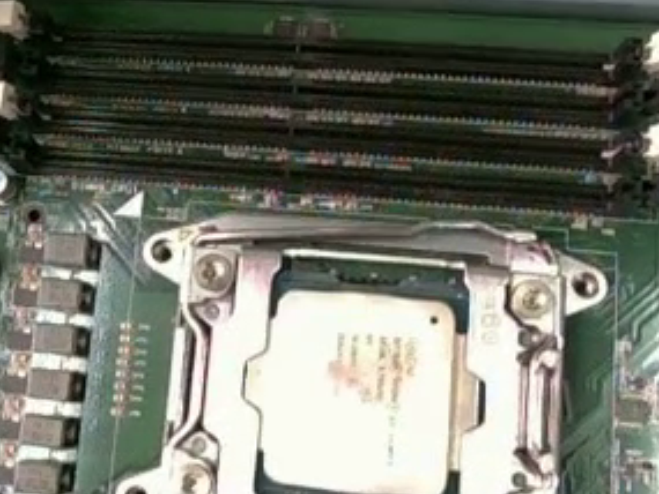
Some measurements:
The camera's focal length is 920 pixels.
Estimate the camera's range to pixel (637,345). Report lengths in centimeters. Roughly 21.0 cm from the viewpoint.
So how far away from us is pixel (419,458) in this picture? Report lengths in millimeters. Approximately 197 mm.
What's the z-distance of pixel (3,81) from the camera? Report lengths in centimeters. The camera is 19.7 cm from pixel (3,81).
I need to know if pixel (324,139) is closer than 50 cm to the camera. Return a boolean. True
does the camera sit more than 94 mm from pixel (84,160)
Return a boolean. True
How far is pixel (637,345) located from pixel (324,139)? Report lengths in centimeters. Close to 8.1 cm.
